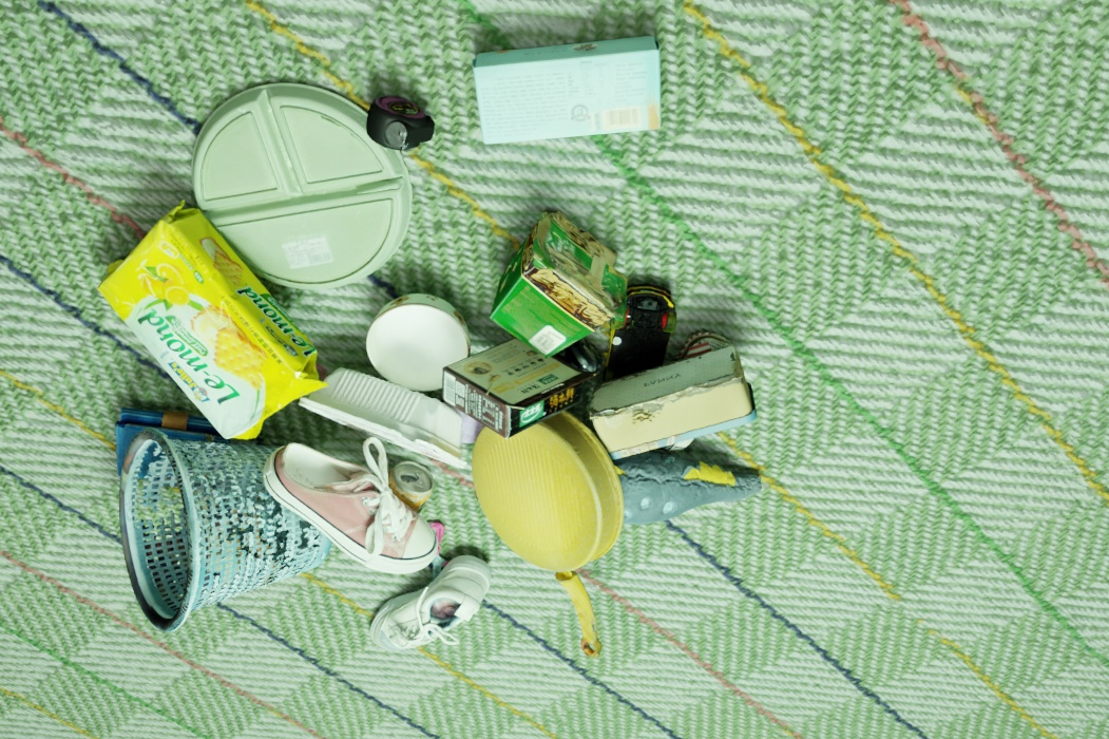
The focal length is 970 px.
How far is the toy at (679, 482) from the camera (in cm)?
116.8
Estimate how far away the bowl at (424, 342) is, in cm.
107.1
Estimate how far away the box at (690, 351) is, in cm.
110.8
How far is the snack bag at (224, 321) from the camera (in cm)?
103.2
